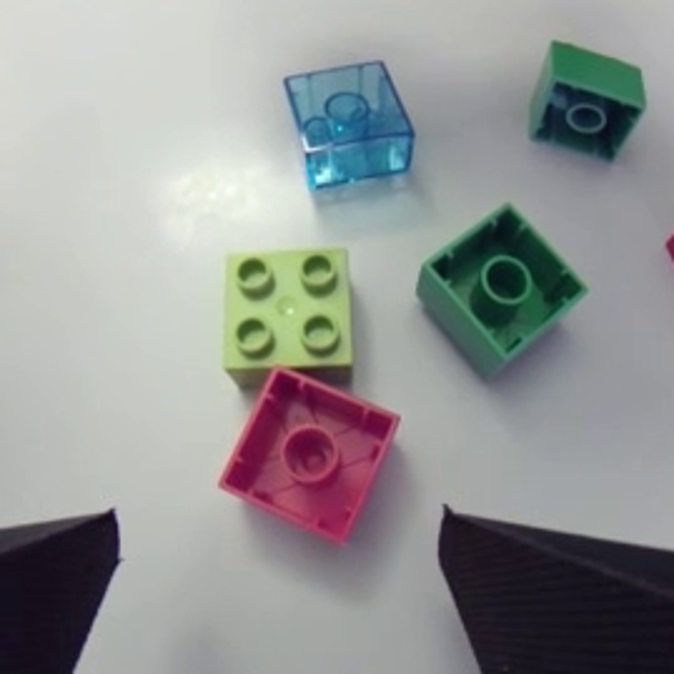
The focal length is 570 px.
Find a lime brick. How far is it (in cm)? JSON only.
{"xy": [286, 291], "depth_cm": 14.1}
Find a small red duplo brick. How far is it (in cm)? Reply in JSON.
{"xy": [314, 442], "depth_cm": 13.1}
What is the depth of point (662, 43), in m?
0.172
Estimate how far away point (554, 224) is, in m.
0.157
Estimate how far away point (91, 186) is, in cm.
18.1
